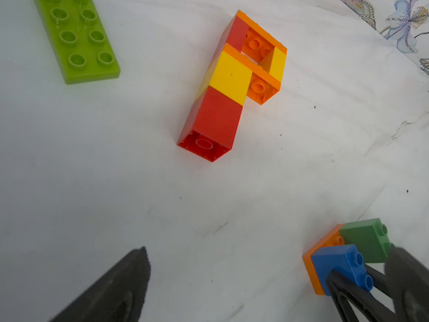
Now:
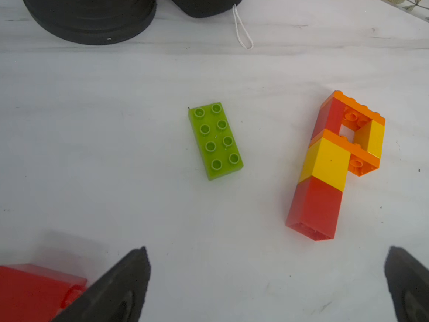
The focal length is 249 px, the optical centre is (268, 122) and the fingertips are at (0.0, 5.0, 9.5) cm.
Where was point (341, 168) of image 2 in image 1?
[242, 84]
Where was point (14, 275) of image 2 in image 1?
out of view
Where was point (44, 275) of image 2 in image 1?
out of view
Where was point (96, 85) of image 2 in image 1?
out of view
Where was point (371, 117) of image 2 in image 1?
[274, 44]
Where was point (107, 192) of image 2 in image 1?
out of view
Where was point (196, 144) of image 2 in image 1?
[44, 30]
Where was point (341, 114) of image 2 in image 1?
[244, 35]
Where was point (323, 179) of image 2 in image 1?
[222, 90]
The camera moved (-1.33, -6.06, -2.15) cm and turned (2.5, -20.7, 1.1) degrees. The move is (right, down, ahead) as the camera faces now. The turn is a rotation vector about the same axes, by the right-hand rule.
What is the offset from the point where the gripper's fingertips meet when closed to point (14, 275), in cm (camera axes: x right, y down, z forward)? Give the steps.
Same point in image 1: out of view, so can't triangulate
Estimated depth: about 13.5 cm
Right of the camera: about -13.8 cm
Down from the camera: about 7.8 cm
Offset = (right, down, depth) - fingertips = (-13.8, 7.8, 13.5) - (0.0, 5.0, 9.5) = (-13.8, 2.8, 4.0) cm
Would closing now pinch that exact spot? no
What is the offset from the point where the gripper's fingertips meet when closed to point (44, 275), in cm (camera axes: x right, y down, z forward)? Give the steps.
Same point in image 1: out of view, so can't triangulate
Estimated depth: about 14.2 cm
Right of the camera: about -12.8 cm
Down from the camera: about 8.2 cm
Offset = (right, down, depth) - fingertips = (-12.8, 8.2, 14.2) - (0.0, 5.0, 9.5) = (-12.8, 3.2, 4.7) cm
Would closing now pinch that exact spot? no
